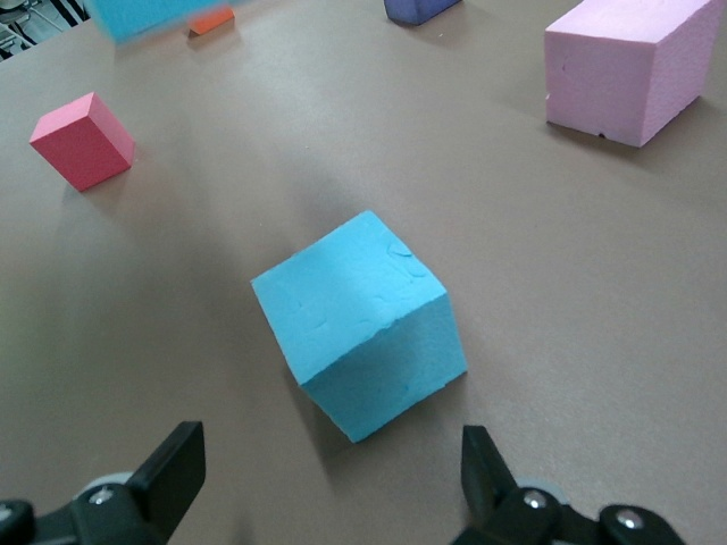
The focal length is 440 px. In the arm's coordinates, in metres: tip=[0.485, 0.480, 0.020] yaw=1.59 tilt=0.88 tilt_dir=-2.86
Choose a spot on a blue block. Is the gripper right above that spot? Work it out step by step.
Blue block: at (127, 19)
Going straight down, the gripper lands at: (360, 458)
Gap right in the image ≈ -0.084 m
Gap up in the image ≈ 0.193 m
Image right, in the arm's axes = (cos(yaw), sin(yaw)) = (cos(1.59), sin(1.59)) = (-0.019, 1.000)
Image up, in the arm's axes = (-sin(yaw), cos(yaw)) = (-1.000, -0.019)
Move = gap right * image right + gap up * image up = -0.084 * (-0.019, 1.000) + 0.193 * (-1.000, -0.019) = (-0.191, -0.088) m
Target = tip + move = (0.485, 0.480) + (-0.191, -0.088) = (0.294, 0.392) m
Distance to move = sqrt((-0.191)^2 + (-0.088)^2) = 0.210 m
Lined up (within 0.02 m)? 0.210 >= 0.02, so no
